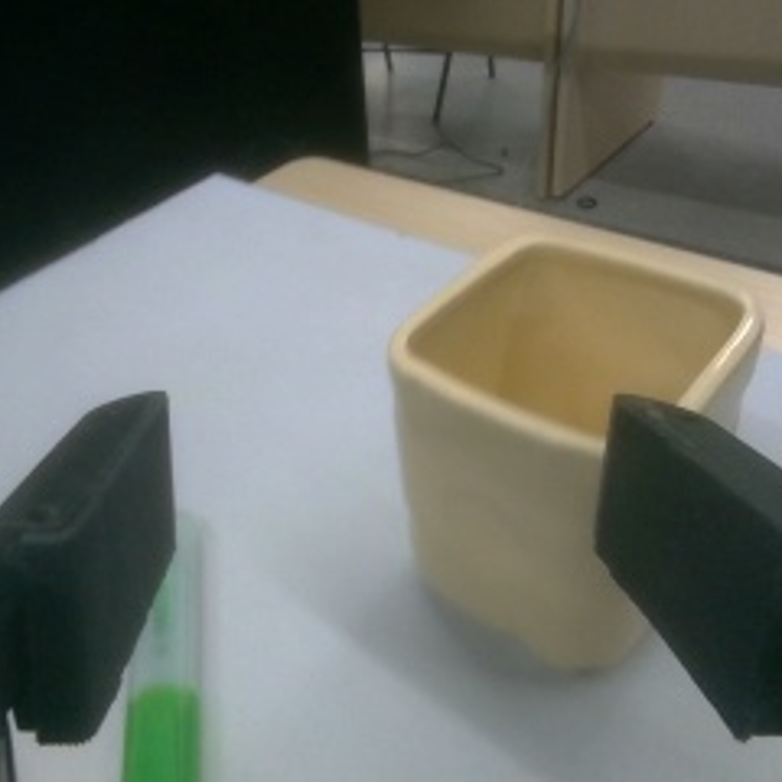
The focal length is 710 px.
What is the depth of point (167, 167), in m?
1.033
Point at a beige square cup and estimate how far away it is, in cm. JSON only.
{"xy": [568, 324], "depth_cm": 24.2}
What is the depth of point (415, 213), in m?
0.524
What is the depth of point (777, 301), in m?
0.398
